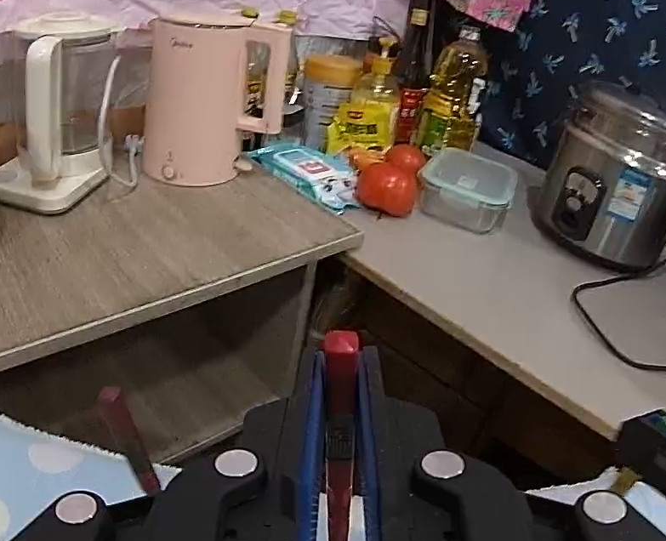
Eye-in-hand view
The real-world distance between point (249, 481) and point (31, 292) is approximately 0.474 meters.
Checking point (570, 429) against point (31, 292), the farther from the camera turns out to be point (570, 429).
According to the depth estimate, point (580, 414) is 0.500 meters from the camera.
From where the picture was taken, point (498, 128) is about 1.172 meters away.
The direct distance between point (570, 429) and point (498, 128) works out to 0.796 meters.
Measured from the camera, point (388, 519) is 0.072 meters away.
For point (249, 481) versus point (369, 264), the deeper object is point (369, 264).
